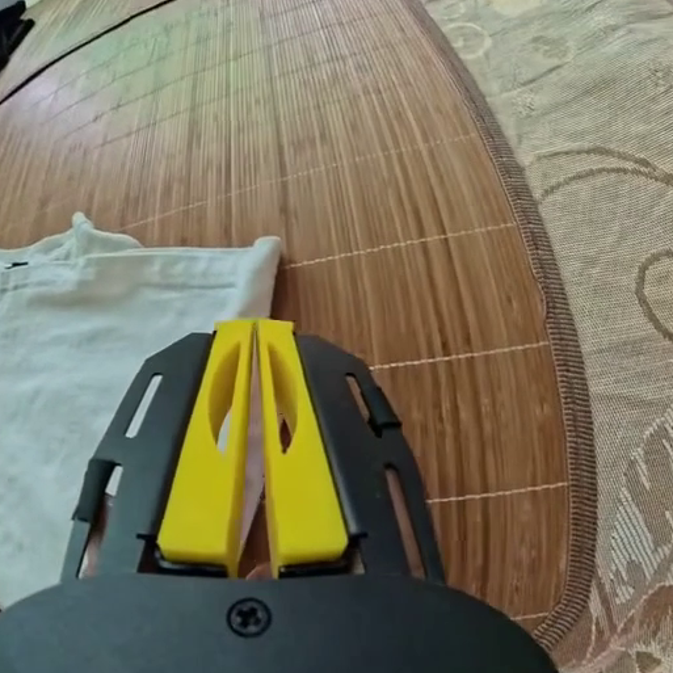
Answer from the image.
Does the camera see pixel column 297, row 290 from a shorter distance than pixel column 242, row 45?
Yes
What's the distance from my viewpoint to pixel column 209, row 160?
254 millimeters
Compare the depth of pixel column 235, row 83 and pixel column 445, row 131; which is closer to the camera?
Pixel column 445, row 131
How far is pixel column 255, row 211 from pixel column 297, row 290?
68 millimeters
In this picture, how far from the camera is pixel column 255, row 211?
233 millimeters
